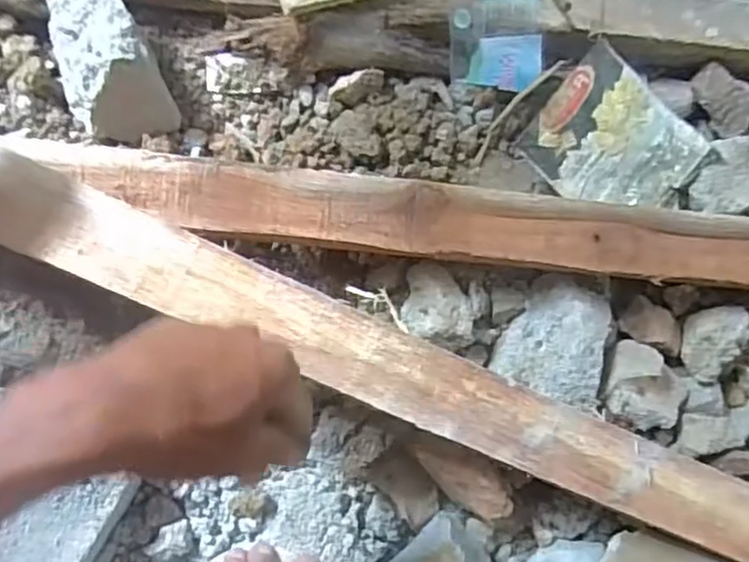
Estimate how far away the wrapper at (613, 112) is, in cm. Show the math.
Opposite edges: (557, 87), (676, 205)
Actual span ≈ 13.7 cm
Span in the image = √((676 - 557)² + (205 - 87)²) = 168 px
Focal length ≈ 660 px
Depth = focal length · actual span / span in the image = 660 · 13.7 / 168 = 53.8 cm
